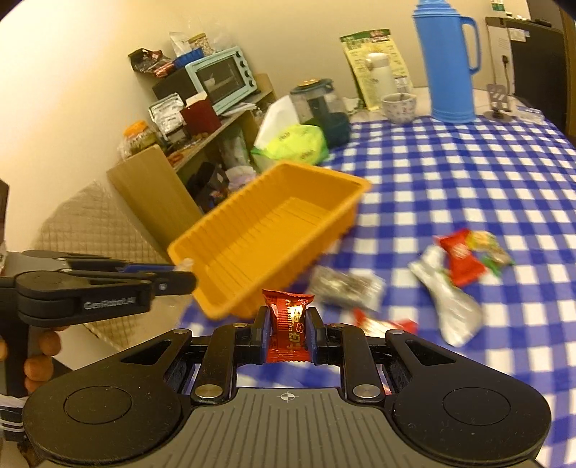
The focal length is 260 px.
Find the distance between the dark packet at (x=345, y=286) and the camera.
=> 30.2 centimeters.
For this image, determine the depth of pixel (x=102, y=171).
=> 89.9 centimeters.
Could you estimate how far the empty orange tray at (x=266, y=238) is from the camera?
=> 45.0 centimeters.
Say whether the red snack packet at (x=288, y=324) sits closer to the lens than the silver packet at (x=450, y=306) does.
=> Yes.
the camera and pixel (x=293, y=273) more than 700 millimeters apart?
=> No.
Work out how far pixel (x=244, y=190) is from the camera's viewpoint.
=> 46.3 centimeters.
